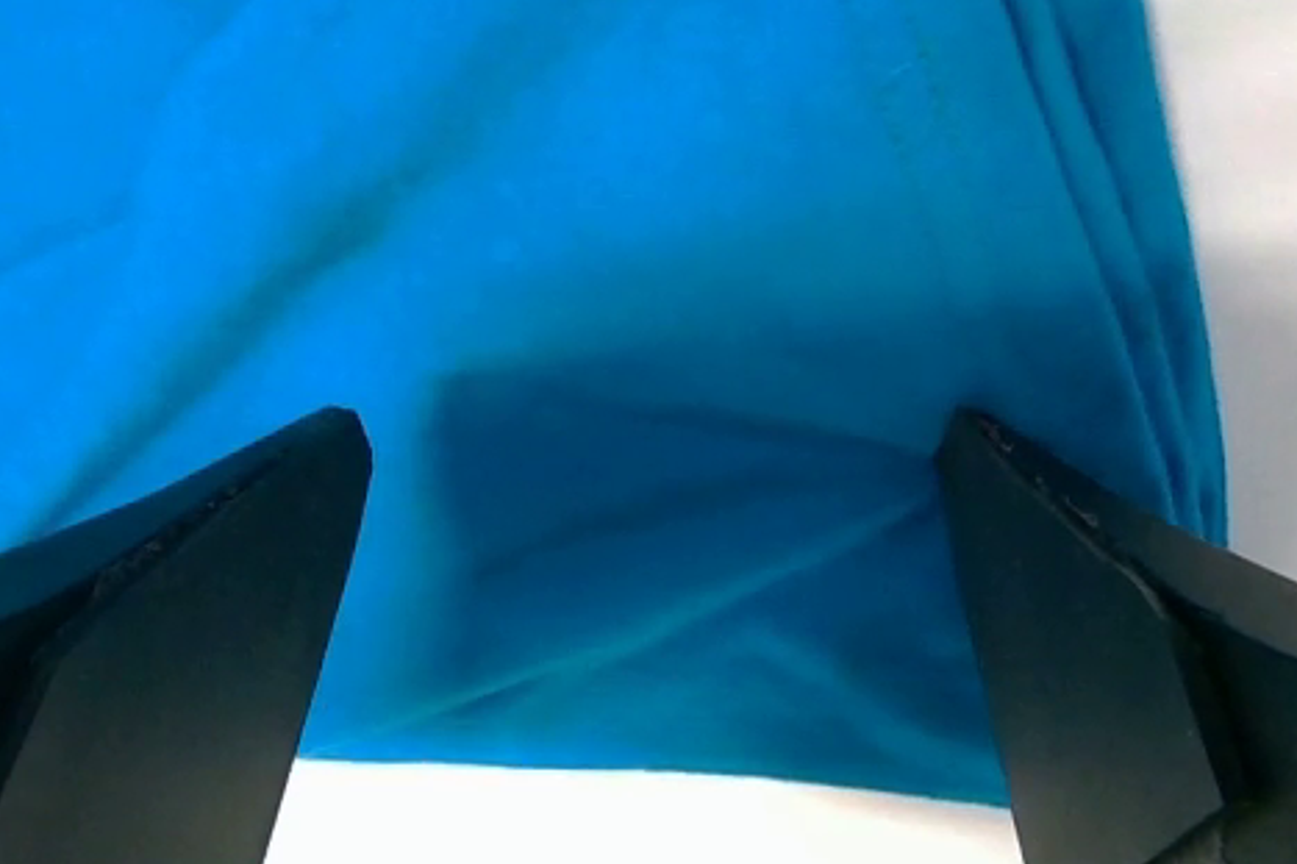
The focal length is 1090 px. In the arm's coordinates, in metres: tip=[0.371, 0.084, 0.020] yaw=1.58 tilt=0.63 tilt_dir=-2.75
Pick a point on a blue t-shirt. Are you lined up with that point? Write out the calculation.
Blue t-shirt: at (584, 59)
Spot straight below the gripper: (662, 430)
Error right in the picture: about -0.011 m
Error up in the picture: about 0.051 m
Picture right, in the arm's axes = (cos(yaw), sin(yaw)) = (cos(1.58), sin(1.58)) = (-0.009, 1.000)
Picture up, in the arm's axes = (-sin(yaw), cos(yaw)) = (-1.000, -0.009)
Move = error right * picture right + error up * picture up = -0.011 * (-0.009, 1.000) + 0.051 * (-1.000, -0.009) = (-0.051, -0.011) m
Target = tip + move = (0.371, 0.084) + (-0.051, -0.011) = (0.320, 0.073) m
Distance to move = sqrt((-0.051)^2 + (-0.011)^2) = 0.052 m
Lined up (within 0.02 m)? 0.052 >= 0.02, so no
